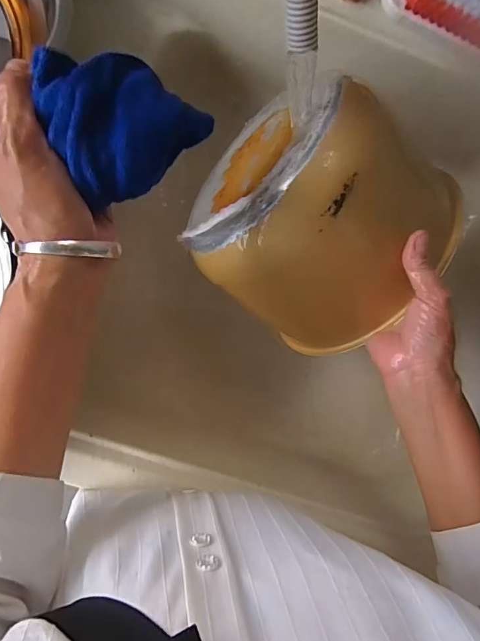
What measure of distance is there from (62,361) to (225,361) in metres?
0.39

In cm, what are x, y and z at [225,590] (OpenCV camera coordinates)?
(-0.7, 13.8, 22.0)

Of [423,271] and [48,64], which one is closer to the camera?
[48,64]

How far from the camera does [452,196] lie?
1.292 feet

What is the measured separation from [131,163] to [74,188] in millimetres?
33

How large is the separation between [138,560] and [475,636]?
17.4 centimetres

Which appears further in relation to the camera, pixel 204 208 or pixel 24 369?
pixel 204 208

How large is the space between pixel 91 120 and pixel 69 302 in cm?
9.5

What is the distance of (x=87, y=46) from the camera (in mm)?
504

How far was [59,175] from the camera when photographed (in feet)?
0.77

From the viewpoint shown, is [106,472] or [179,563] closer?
[179,563]

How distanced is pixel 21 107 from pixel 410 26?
1.237 feet

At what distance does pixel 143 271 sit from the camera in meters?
0.62

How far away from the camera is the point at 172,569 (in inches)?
9.20

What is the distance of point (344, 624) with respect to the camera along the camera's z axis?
0.20m

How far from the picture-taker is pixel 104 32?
1.633 feet

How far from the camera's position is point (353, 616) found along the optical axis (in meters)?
0.20

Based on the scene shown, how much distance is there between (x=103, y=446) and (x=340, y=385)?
12.80 inches

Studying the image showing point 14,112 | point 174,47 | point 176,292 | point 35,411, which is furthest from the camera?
point 176,292

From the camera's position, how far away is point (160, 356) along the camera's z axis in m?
0.63

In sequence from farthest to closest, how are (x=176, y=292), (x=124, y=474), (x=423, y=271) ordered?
(x=176, y=292) → (x=124, y=474) → (x=423, y=271)

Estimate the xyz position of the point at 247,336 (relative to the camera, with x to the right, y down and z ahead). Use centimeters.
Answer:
(1.1, 2.4, 63.5)

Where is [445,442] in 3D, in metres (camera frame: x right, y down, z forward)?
(0.159, 0.095, 0.332)
